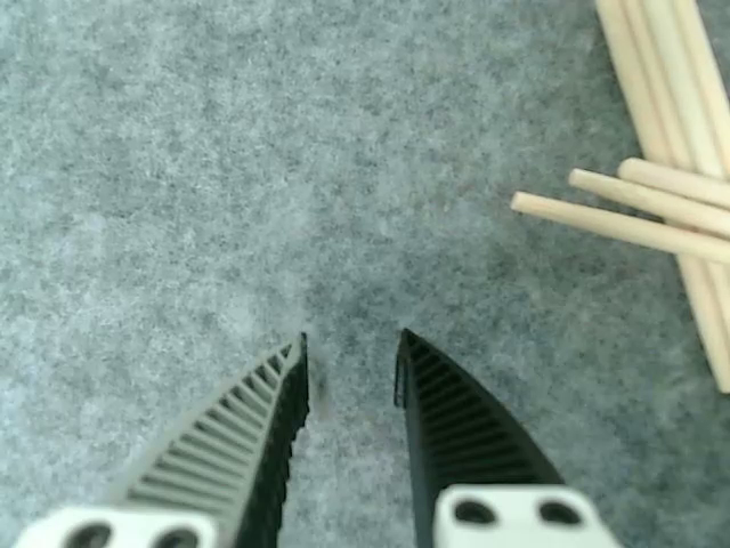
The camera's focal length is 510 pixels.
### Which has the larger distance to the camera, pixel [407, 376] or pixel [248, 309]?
pixel [248, 309]

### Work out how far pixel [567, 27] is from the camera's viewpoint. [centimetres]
13.4

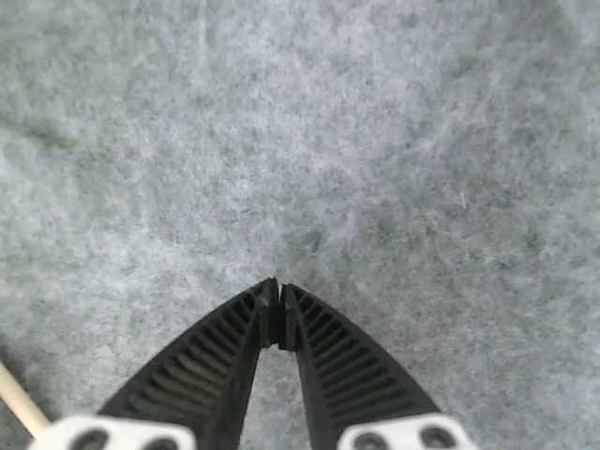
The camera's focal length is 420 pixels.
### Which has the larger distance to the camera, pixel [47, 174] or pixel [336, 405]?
pixel [47, 174]

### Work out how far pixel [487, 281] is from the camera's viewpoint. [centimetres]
13.4

